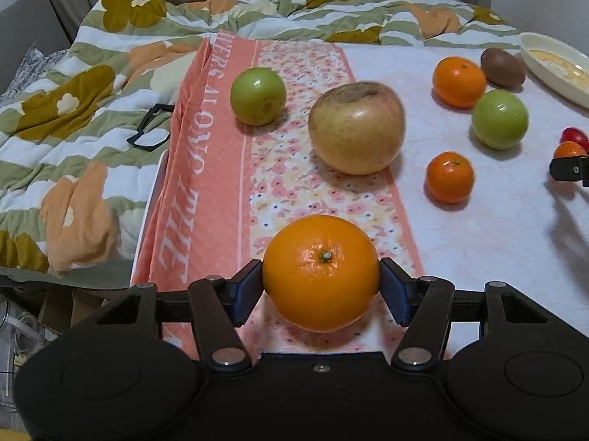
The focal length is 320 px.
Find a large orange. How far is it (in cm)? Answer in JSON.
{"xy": [321, 266], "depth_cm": 13.0}
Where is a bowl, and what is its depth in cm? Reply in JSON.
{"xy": [530, 41], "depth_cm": 39.3}
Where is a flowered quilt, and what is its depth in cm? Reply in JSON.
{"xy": [66, 186], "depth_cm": 50.0}
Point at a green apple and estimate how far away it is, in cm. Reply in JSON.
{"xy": [500, 120], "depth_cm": 23.1}
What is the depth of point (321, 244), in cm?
13.5
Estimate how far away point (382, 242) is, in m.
0.205
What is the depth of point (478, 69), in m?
0.278
